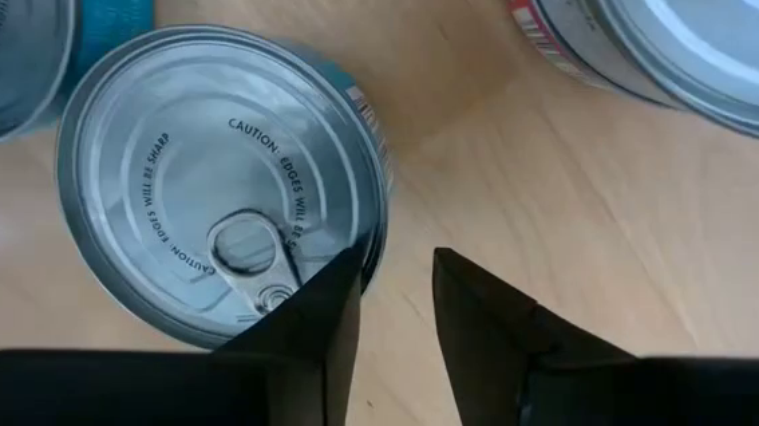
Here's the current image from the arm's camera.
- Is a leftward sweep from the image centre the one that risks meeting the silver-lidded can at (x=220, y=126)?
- yes
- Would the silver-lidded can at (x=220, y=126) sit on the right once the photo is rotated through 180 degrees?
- yes
